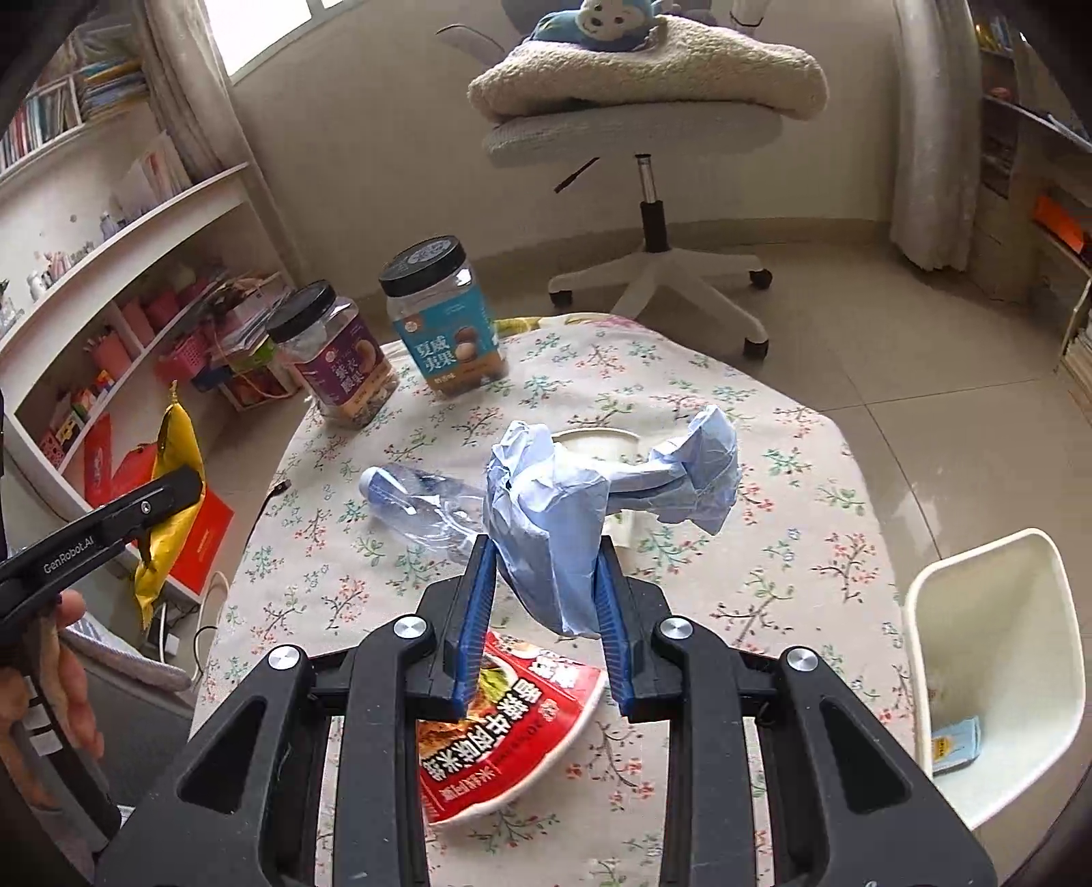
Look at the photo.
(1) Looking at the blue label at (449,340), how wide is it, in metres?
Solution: about 0.090 m
